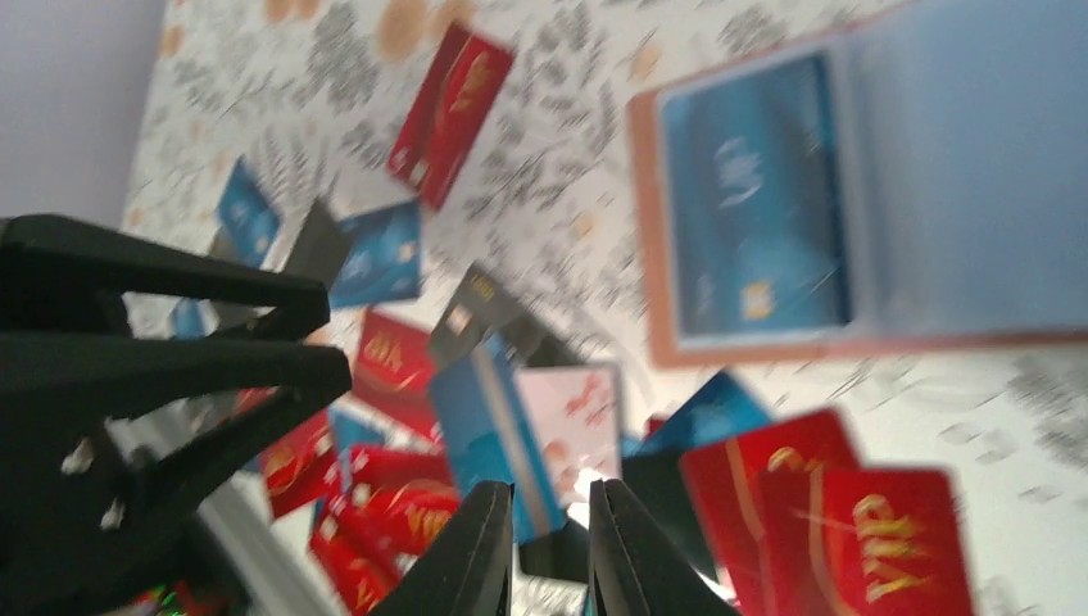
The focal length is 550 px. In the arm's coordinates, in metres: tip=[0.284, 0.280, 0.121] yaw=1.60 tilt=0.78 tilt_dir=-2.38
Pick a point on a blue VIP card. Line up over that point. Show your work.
Blue VIP card: pixel (379, 275)
Spot straight below the gripper: (744, 442)
Offset right in the picture ≈ -0.193 m
Offset up in the picture ≈ 0.078 m
Picture right, in the arm's axes = (cos(yaw), sin(yaw)) = (cos(1.60), sin(1.60)) = (-0.029, 1.000)
Picture up, in the arm's axes = (-sin(yaw), cos(yaw)) = (-1.000, -0.029)
Move = offset right × picture right + offset up × picture up = -0.193 × (-0.029, 1.000) + 0.078 × (-1.000, -0.029) = (-0.072, -0.195) m
New position = tip + move = (0.284, 0.280) + (-0.072, -0.195) = (0.212, 0.085) m
Distance to move = √((-0.072)² + (-0.195)²) = 0.208 m
Lined up already (within 0.02 m)? 0.208 ≥ 0.02, so no
